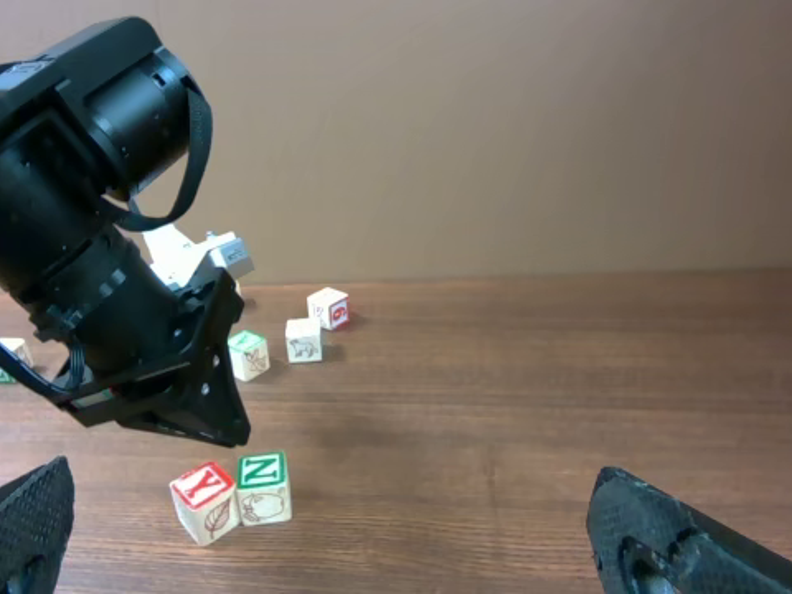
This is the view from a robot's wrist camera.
**Question:** From the wrist cam's point of view, where is the green-printed cube at (264, 494) relative to the gripper's aim, horizontally and vertically (cm)?
**Answer:** Jog 4.1 cm left and 16.8 cm down.

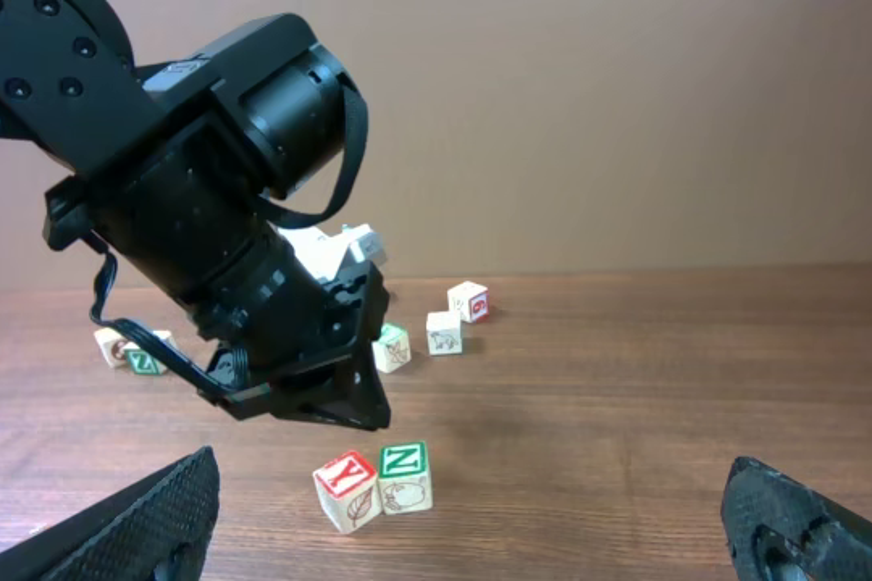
**Question:** From the wrist cam's point of view, where is the green-printed cube at (406, 483) relative to the gripper's aim, horizontally and vertically (cm)?
**Answer:** Jog 4.1 cm left and 16.8 cm down.

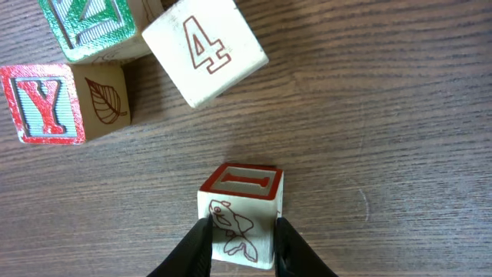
**Question:** From the wrist cam's point of view, where is the green-print cube relative to the gripper's aim, horizontally and vertically (cm)?
**Answer:** Jog 4.8 cm left and 7.1 cm up.

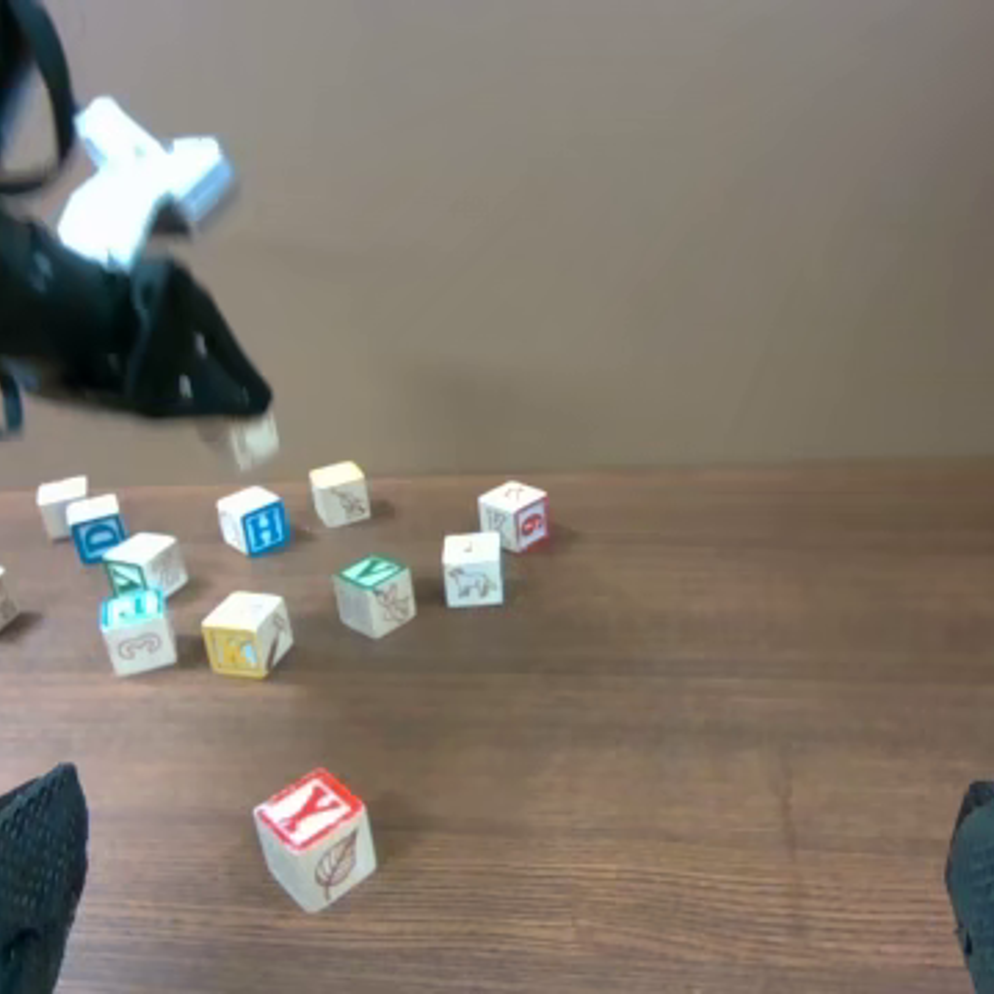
**Question:** From the wrist cam's point of view, where is the pale letter cube at (316, 837) relative to the gripper's aim, horizontally and vertically (cm)?
**Answer:** Jog 7.0 cm left and 16.2 cm down.

